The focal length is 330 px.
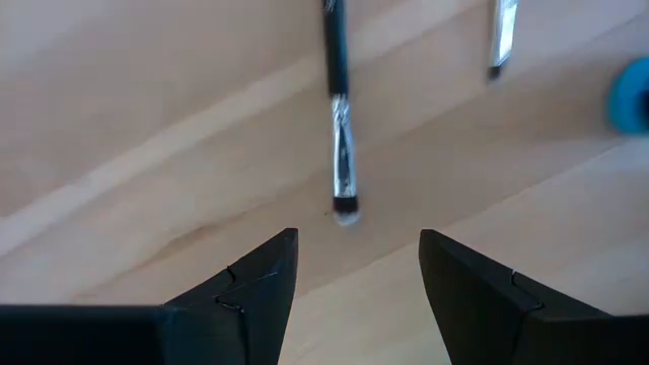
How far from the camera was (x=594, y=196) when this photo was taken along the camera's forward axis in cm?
14.8

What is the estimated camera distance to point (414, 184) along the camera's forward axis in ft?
0.471

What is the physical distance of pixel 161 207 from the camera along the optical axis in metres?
0.142

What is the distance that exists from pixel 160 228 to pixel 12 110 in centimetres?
7.2

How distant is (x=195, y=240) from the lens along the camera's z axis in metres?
0.147

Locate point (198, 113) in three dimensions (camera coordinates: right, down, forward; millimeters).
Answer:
(-52, -29, 132)

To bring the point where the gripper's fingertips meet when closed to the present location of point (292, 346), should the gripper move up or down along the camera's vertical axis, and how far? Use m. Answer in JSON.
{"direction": "down", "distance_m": 0.061}

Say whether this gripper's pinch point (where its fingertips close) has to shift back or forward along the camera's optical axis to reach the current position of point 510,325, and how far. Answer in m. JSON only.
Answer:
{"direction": "back", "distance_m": 0.049}

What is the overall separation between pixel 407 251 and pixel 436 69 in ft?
0.264

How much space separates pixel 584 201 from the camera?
149mm

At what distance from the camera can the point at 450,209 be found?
14.7 centimetres

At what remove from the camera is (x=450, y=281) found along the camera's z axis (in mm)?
83

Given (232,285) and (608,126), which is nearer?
(232,285)

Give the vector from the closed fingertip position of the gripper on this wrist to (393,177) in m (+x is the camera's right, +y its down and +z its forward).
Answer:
(0.019, -0.022, 0.033)

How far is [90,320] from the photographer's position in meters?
0.035

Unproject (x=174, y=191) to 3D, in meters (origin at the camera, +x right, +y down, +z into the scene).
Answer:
(-0.065, 0.002, 0.140)

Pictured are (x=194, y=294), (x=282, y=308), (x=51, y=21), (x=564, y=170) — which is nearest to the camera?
(x=194, y=294)

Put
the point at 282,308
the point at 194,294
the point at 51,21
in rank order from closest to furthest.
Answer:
the point at 194,294, the point at 282,308, the point at 51,21

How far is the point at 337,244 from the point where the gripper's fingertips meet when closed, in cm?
4.1

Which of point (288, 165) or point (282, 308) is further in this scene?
point (288, 165)

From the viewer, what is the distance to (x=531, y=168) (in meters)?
0.144

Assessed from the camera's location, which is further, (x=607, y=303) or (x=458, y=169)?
(x=607, y=303)

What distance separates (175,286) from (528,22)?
188 millimetres

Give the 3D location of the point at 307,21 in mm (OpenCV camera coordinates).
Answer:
(-8, -63, 125)

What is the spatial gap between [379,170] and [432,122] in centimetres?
3.0

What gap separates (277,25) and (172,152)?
66mm

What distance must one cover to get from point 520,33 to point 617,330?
0.124 m
